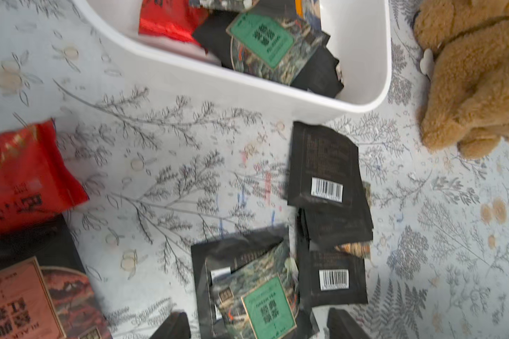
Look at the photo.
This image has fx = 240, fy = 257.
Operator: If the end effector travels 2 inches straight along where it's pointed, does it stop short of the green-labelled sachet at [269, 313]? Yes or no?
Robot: Yes.
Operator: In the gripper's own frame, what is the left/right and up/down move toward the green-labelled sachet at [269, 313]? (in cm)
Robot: Right 1.4 centimeters, down 9.7 centimeters.
